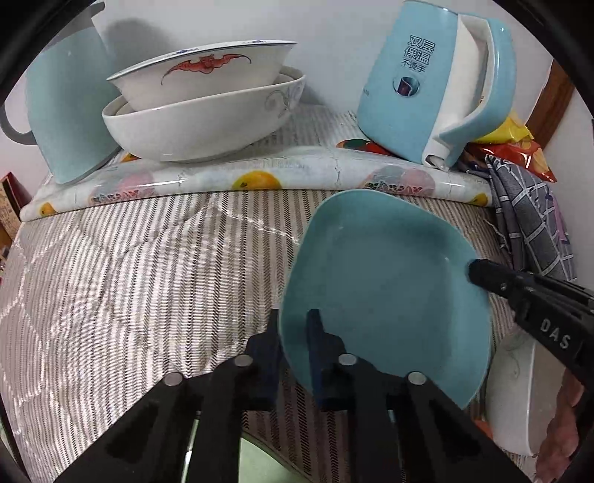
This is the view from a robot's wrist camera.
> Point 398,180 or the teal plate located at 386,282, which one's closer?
The teal plate located at 386,282.
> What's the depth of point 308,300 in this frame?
13.3 centimetres.
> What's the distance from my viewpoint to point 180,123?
11.4 centimetres.
